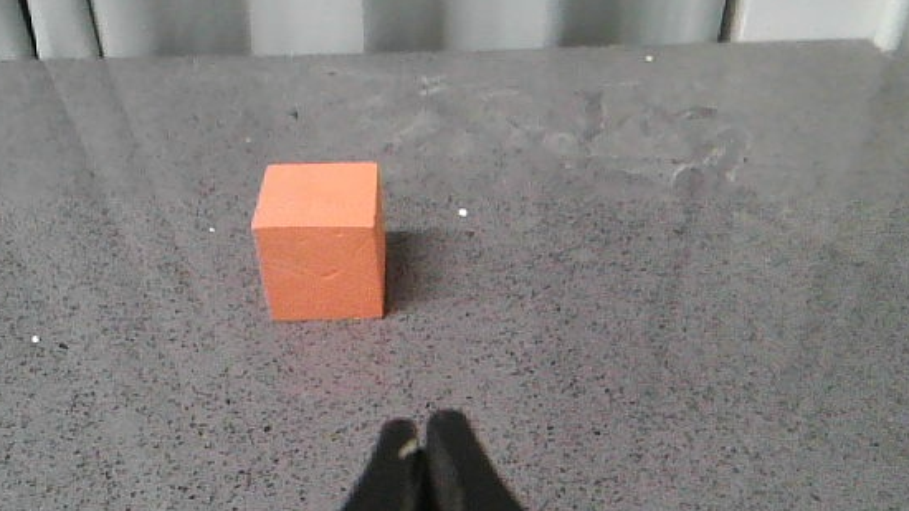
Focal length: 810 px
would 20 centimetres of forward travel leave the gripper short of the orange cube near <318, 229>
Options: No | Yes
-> Yes
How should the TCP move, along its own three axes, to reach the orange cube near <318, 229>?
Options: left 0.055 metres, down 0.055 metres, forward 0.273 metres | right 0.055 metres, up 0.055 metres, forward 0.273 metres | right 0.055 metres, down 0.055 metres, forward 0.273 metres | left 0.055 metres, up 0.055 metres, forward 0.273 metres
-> left 0.055 metres, down 0.055 metres, forward 0.273 metres
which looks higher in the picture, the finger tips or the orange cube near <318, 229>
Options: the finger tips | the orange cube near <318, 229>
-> the orange cube near <318, 229>
